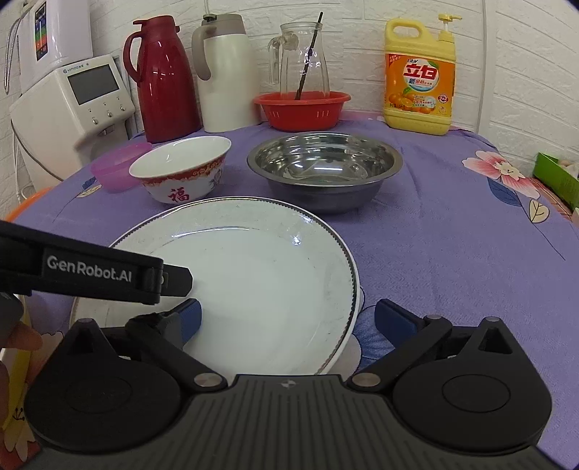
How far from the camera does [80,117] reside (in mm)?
464

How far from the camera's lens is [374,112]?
0.556m

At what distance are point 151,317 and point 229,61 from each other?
19.61 inches

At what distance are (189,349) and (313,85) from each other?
1.537ft

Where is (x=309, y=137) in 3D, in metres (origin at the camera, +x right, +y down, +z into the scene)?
(0.023, -0.110, 0.287)

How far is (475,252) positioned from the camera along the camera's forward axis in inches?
7.17

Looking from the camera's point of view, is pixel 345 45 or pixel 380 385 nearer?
pixel 380 385

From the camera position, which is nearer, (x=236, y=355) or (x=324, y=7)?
(x=236, y=355)

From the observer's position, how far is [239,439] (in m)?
0.038

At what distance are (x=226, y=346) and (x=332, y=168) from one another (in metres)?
0.204

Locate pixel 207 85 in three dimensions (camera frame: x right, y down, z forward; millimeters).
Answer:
(-159, -293, 450)

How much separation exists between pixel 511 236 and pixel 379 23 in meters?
0.524

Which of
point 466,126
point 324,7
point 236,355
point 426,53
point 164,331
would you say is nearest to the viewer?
point 164,331

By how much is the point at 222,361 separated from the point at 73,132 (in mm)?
688

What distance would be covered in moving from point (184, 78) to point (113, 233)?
0.422 metres

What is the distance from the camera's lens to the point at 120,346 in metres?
0.071

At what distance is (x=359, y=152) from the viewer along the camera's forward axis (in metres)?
0.264

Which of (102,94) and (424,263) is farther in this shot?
(102,94)

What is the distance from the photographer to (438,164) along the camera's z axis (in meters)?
0.325

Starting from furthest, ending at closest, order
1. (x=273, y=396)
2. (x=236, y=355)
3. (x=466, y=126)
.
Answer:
1. (x=466, y=126)
2. (x=236, y=355)
3. (x=273, y=396)

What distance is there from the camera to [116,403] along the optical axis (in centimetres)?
4.0

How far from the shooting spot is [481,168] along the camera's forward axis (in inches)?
12.57

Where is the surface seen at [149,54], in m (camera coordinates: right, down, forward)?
(-0.300, -0.389, 0.422)
